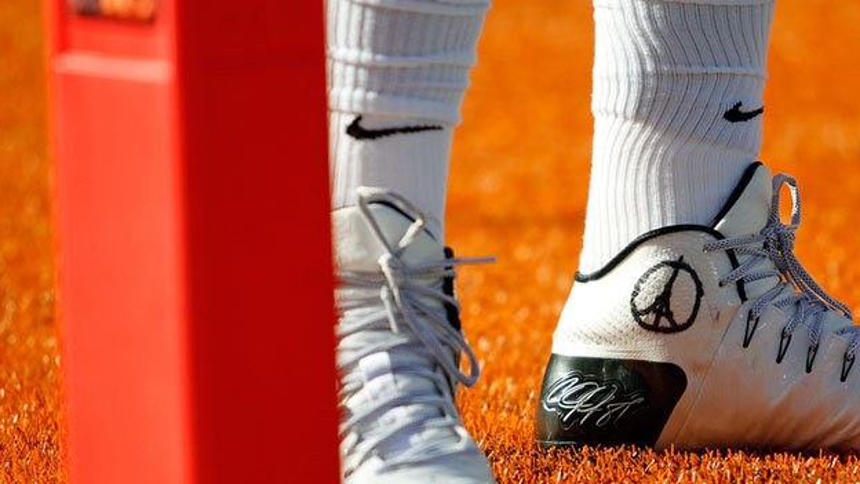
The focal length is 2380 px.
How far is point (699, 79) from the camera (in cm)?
129.6
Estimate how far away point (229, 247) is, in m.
0.95
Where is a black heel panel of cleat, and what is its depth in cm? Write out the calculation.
Pixel: (607, 401)
Edge pixels: (538, 408), (684, 392)
Apparent size = sqrt((684 - 538)^2 + (408 - 392)^2) = 147 px
Physical size ≈ 8.2 cm
Distance = focal length * physical size / apparent size = 2380 * 8.2 / 147 = 132.8 cm
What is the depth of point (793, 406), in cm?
131.8
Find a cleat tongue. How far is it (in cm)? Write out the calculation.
Pixel: (750, 215)
Edge pixels: (749, 293), (754, 167)
Apparent size = sqrt((754 - 749)^2 + (293 - 167)^2) = 126 px
Physical size ≈ 7.0 cm
Distance = focal length * physical size / apparent size = 2380 * 7.0 / 126 = 132.2 cm
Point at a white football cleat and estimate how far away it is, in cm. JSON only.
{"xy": [768, 357], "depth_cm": 131.3}
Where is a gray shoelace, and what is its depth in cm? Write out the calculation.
Pixel: (410, 346)
Edge pixels: (393, 195), (404, 465)
Apparent size = sqrt((404 - 393)^2 + (465 - 195)^2) = 270 px
Physical size ≈ 13.6 cm
Distance = focal length * physical size / apparent size = 2380 * 13.6 / 270 = 119.9 cm
